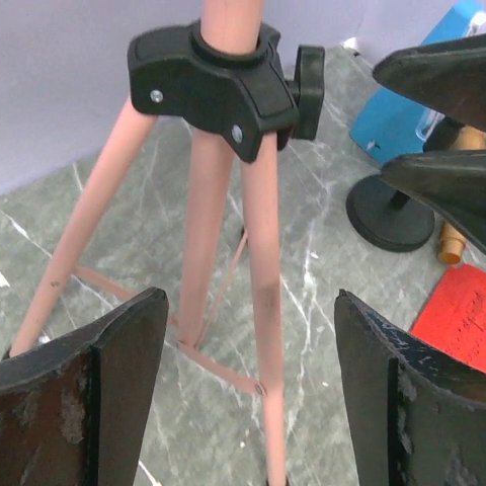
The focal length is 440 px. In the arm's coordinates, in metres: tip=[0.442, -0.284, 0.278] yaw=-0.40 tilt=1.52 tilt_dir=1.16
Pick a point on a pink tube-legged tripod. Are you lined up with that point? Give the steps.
Pink tube-legged tripod: pixel (231, 22)
Going straight down, the gripper lands at: (200, 451)
Offset right in the picture ~ -0.018 m, after correcting for the viewing angle (in raw pixels, the point is right of the landing spot)
Offset up in the picture ~ 0.062 m
Picture right, in the arm's axes = (cos(yaw), sin(yaw)) = (cos(-0.40), sin(-0.40)) = (0.921, -0.389)
Picture up, in the arm's axes = (-sin(yaw), cos(yaw)) = (0.389, 0.921)
Move = offset right * picture right + offset up * picture up = -0.018 * (0.921, -0.389) + 0.062 * (0.389, 0.921) = (0.008, 0.064) m
New position = tip + move = (0.442, -0.284) + (0.008, 0.064) = (0.450, -0.220) m
Distance to move = sqrt(0.008**2 + 0.064**2) = 0.064 m
Lined up (within 0.02 m)? 0.064 >= 0.02, so no
